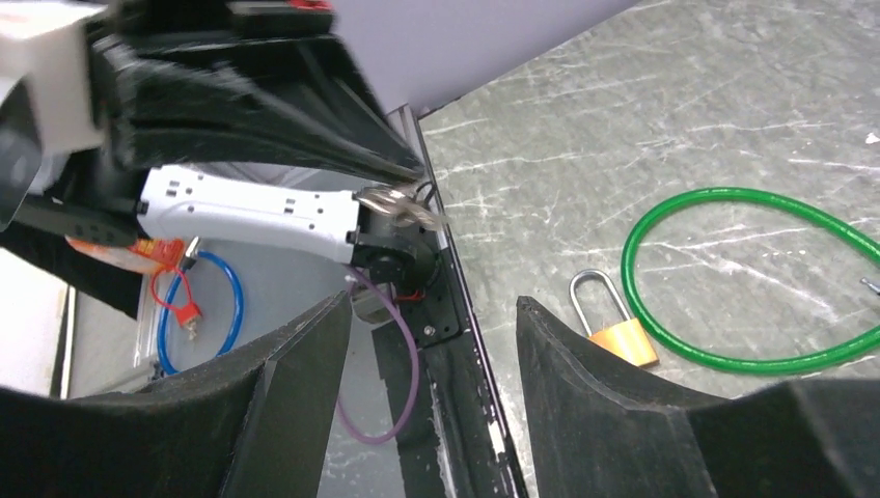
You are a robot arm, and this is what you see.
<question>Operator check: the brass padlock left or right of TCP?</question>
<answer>Right</answer>
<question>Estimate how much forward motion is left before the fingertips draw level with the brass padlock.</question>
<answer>5.2 inches</answer>
